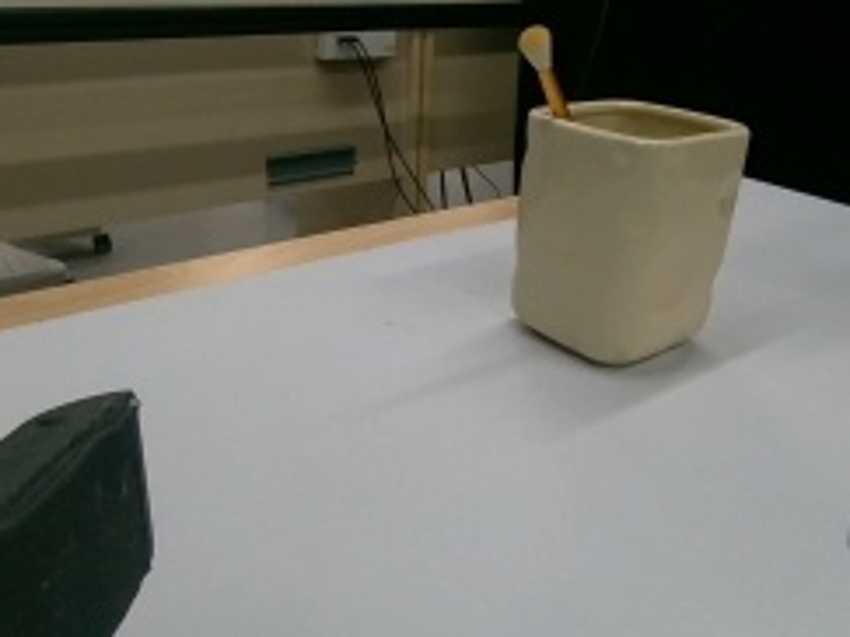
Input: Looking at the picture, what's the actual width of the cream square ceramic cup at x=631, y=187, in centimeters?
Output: 9
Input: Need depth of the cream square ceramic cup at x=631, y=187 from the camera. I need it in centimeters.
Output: 31
